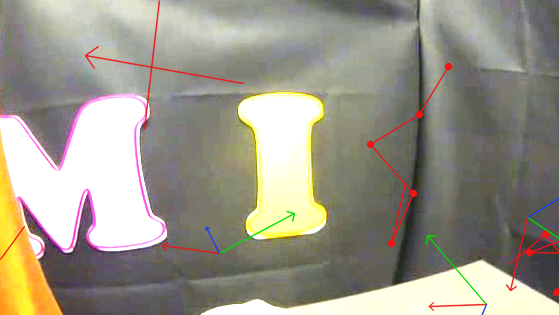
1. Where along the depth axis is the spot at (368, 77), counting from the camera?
76.8cm
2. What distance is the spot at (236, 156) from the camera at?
68.2cm
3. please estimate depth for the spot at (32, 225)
54.3cm
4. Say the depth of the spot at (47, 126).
54.2cm
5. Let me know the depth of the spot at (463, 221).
76.5cm
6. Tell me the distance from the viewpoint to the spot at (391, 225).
84.5cm
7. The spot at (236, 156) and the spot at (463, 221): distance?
56.6cm
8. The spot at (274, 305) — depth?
74.2cm
